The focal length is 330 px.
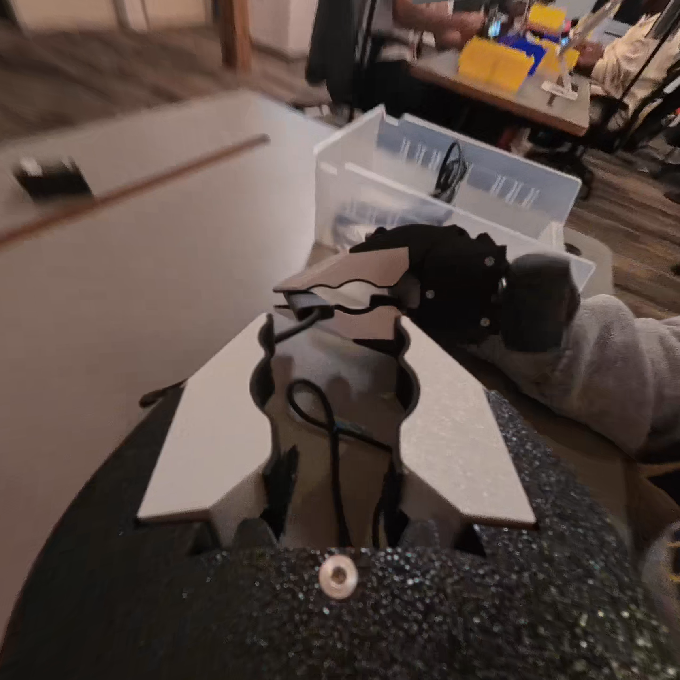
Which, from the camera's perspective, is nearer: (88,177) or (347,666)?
(347,666)

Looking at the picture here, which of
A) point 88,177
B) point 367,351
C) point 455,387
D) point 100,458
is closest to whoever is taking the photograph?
point 455,387

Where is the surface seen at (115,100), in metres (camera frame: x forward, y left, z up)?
(2.194, 1.483, 1.576)

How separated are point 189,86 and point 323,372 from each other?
10.714 feet

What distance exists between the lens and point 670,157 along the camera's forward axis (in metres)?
3.913

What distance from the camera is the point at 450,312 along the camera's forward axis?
8.92 inches

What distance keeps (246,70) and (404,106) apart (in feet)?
7.270

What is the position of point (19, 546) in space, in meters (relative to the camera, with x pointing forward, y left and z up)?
(0.173, 0.176, -0.114)

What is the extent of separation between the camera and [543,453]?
7.5 cm

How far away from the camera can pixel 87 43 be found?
276.4 cm

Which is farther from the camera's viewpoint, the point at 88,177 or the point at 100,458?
the point at 88,177

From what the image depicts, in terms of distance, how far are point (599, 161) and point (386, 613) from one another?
471.1cm

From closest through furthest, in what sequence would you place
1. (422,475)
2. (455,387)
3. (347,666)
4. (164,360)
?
(347,666) → (422,475) → (455,387) → (164,360)

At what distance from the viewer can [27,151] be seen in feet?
1.344

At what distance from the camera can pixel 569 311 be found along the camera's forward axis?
14.4 cm

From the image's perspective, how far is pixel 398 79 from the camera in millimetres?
1665

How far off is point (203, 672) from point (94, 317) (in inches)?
12.24

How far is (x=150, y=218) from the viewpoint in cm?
37.4

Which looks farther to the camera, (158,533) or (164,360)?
(164,360)

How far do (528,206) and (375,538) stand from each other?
46.7 cm

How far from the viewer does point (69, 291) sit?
0.288m

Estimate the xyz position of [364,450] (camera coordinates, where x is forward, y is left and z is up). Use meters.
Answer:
(0.246, -0.019, -0.086)

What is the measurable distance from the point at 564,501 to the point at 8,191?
0.535m
